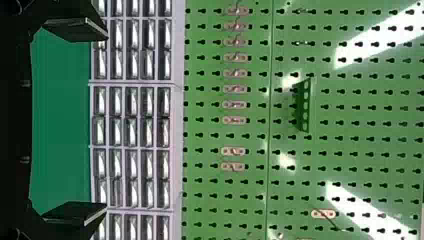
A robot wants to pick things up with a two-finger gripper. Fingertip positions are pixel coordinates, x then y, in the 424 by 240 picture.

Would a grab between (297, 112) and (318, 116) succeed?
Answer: Yes

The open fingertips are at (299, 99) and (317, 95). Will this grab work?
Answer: Yes

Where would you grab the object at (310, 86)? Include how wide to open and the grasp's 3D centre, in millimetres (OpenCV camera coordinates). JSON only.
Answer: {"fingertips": [[297, 99], [318, 101]], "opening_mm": 62, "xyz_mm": [283, -64, 640]}

